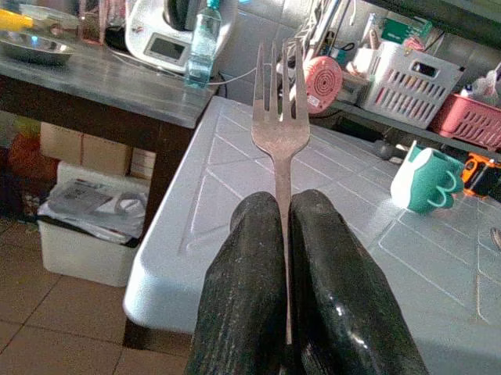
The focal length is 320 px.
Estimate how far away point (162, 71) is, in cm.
94.5
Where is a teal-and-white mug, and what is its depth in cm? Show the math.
Position in the image: (426, 180)
Opposite edges: (414, 211), (443, 153)
Apparent size = sqrt((443 - 414)^2 + (211 - 153)^2) = 65 px
Actual size ≈ 10.0 cm
Distance = focal length * actual size / apparent size = 320 * 10.0 / 65 = 49.2 cm
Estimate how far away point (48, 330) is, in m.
0.892
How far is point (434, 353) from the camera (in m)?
0.243
